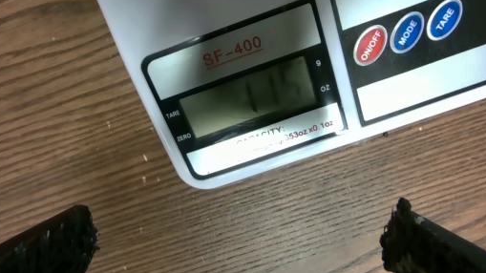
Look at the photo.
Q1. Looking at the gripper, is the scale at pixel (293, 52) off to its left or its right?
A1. Right for the scale at pixel (293, 52).

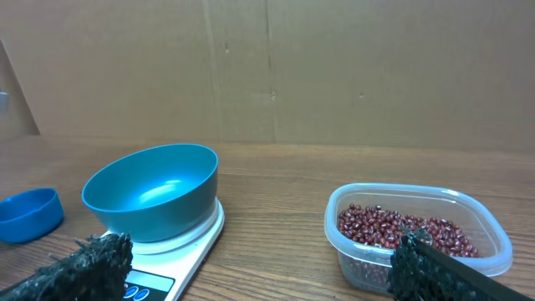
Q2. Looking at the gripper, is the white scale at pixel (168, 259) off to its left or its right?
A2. Left for the white scale at pixel (168, 259).

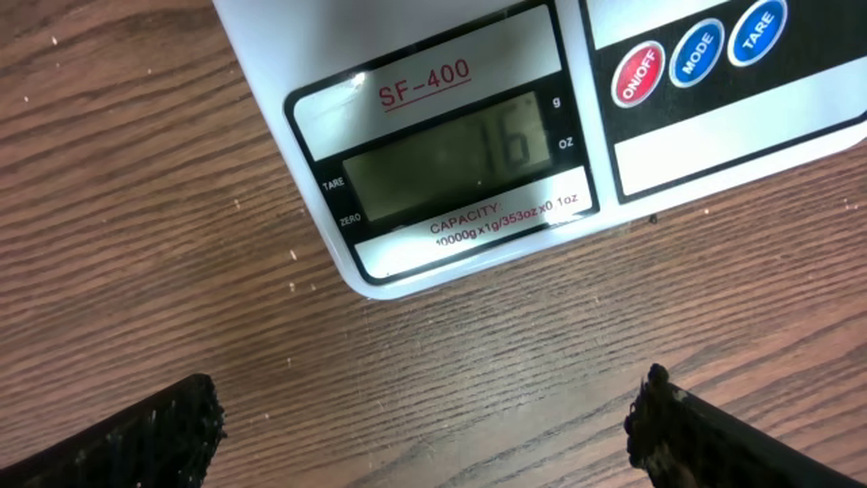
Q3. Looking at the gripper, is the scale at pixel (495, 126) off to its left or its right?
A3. Right for the scale at pixel (495, 126).

